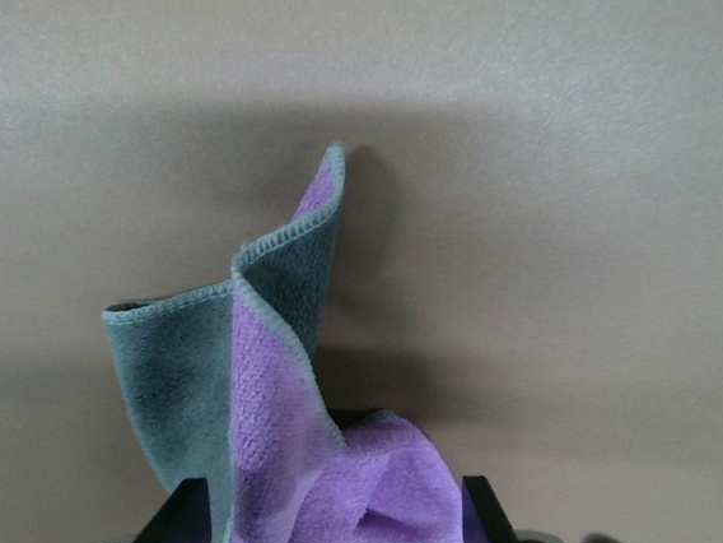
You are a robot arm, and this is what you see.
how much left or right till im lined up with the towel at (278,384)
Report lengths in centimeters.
1.5 cm left
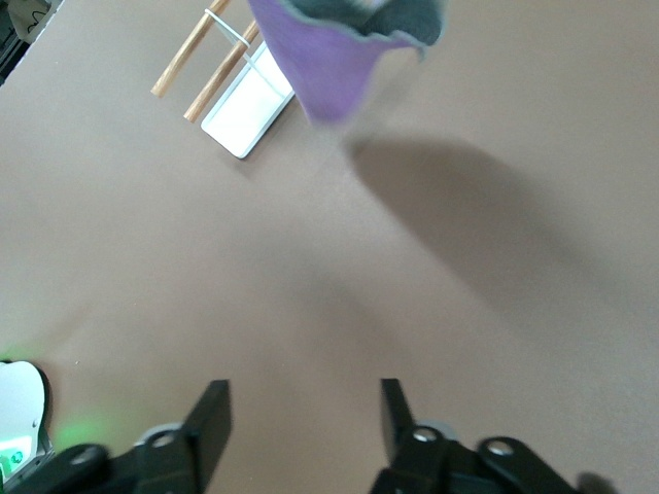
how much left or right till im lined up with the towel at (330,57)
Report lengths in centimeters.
1.1 cm right
